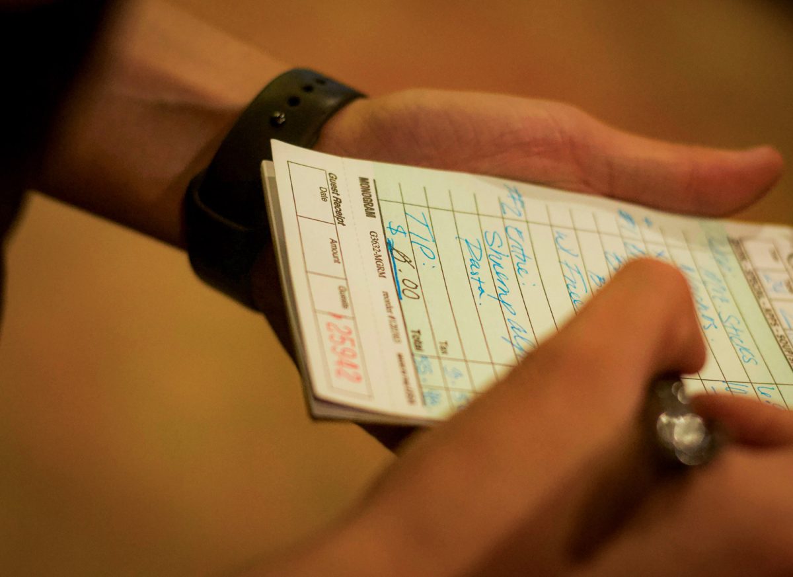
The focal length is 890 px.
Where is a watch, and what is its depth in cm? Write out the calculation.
Pixel: (238, 178)
Endpoints: (201, 275), (308, 71)
Span in pixels = √((308 - 201)² + (275 - 71)²) = 230 px
Physical span ≈ 7.0 cm
Depth = focal length · physical span / span in pixels = 890 · 7.0 / 230 = 27.1 cm
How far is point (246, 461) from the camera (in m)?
0.38
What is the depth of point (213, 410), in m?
0.39
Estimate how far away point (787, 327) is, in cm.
27.4
